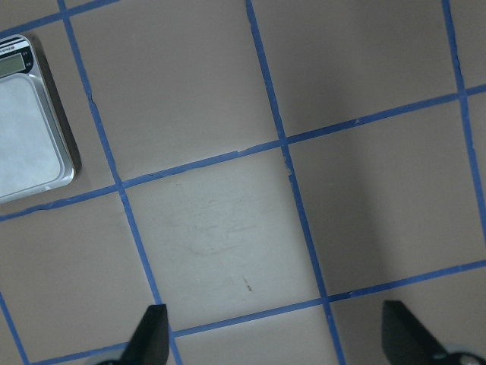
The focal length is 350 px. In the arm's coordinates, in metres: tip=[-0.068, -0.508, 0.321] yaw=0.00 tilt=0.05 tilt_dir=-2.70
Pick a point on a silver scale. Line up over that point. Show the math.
Silver scale: at (26, 128)
Going straight down, the gripper lands at: (265, 192)
Offset right in the picture ≈ -0.310 m
Offset up in the picture ≈ 0.095 m
Picture right, in the arm's axes = (cos(yaw), sin(yaw)) = (cos(0.00), sin(0.00)) = (1.000, 0.000)
Picture up, in the arm's axes = (-sin(yaw), cos(yaw)) = (0.000, 1.000)
Move = offset right · picture right + offset up · picture up = -0.310 · (1.000, 0.000) + 0.095 · (0.000, 1.000) = (-0.310, 0.095) m
Goal = tip + move = (-0.068, -0.508) + (-0.310, 0.095) = (-0.378, -0.413) m
Distance to move = √((-0.310)² + 0.095²) = 0.324 m
Already lined up (within 0.02 m)? 0.324 ≥ 0.02, so no
